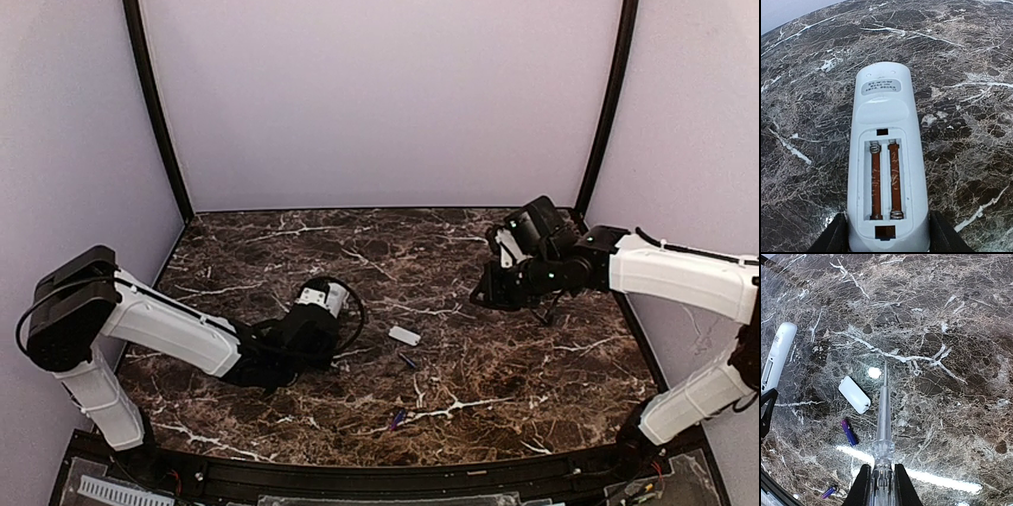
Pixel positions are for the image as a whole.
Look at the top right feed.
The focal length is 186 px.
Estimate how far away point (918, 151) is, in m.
0.10
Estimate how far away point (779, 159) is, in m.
0.18
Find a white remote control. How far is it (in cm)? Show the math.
Position in the image: (885, 154)
Endpoints: (849, 158), (922, 156)
Size in the image = √((922 - 849)² + (158 - 156)²) = 73 px
Actual size ≈ 4.1 cm
Depth = focal length × actual size / size in the image = 186 × 4.1 / 73 = 10.4 cm
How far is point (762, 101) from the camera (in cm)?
23.2
